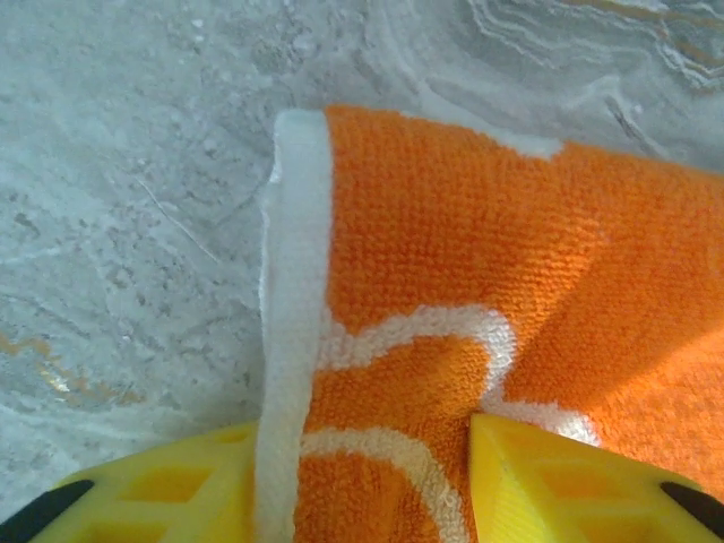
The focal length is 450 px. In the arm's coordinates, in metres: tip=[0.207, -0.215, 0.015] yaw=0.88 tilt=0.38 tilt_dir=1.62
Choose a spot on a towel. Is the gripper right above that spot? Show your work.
Towel: pixel (454, 274)
Where the gripper would land: (373, 439)
Gap right in the image ≈ 0.012 m
Gap up in the image ≈ 0.036 m
Image right, in the arm's axes = (cos(yaw), sin(yaw)) = (cos(0.88), sin(0.88)) = (0.637, 0.771)
Image up, in the arm's axes = (-sin(yaw), cos(yaw)) = (-0.771, 0.637)
Move = gap right × image right + gap up × image up = 0.012 × (0.637, 0.771) + 0.036 × (-0.771, 0.637) = (-0.020, 0.032) m
Target = tip + move = (0.207, -0.215) + (-0.020, 0.032) = (0.187, -0.183) m
Length of the move = √((-0.020)² + 0.032²) = 0.038 m
Lined up (within 0.02 m)? 0.038 ≥ 0.02, so no
